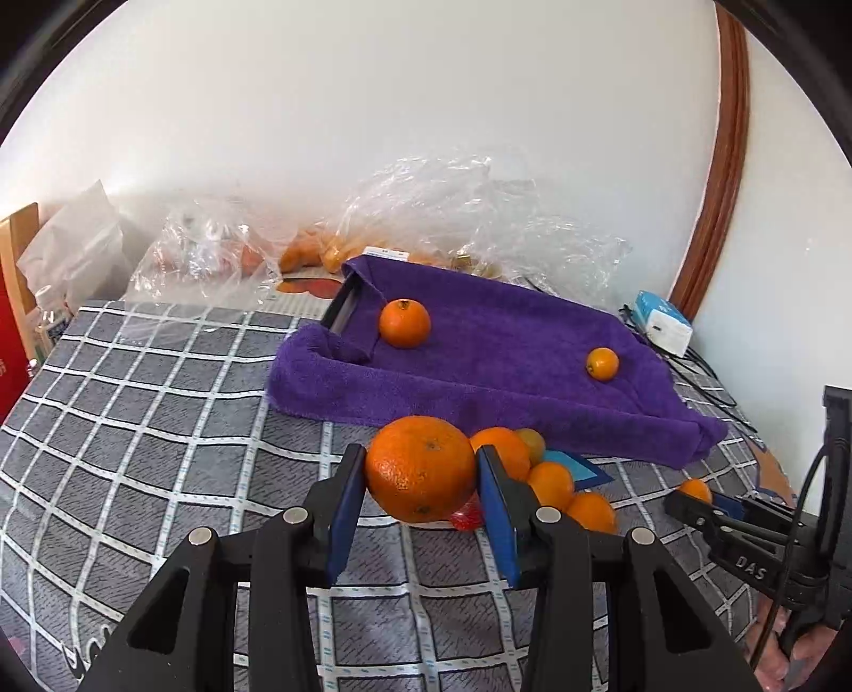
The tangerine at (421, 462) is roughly 0.037 m across.
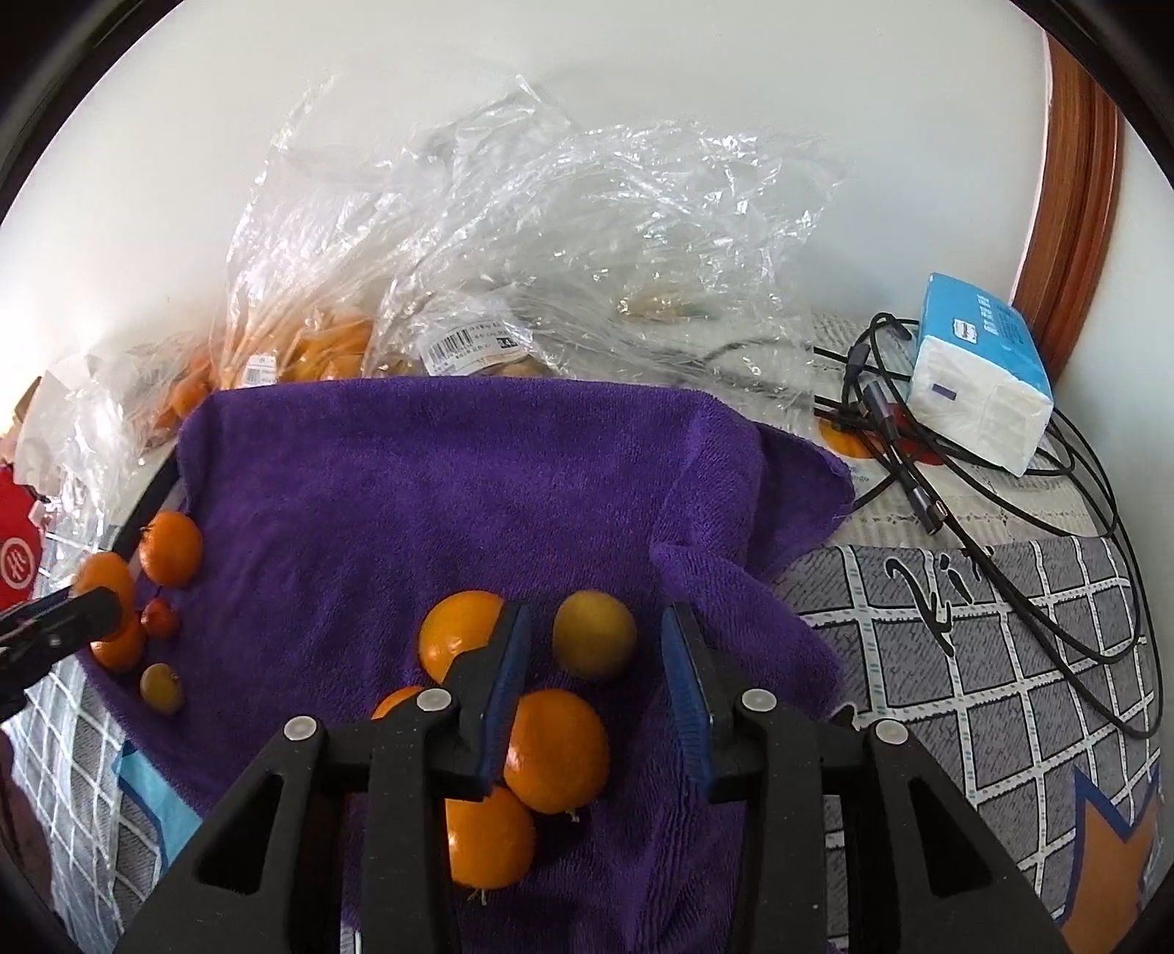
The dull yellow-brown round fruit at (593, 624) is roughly 0.025 m across.
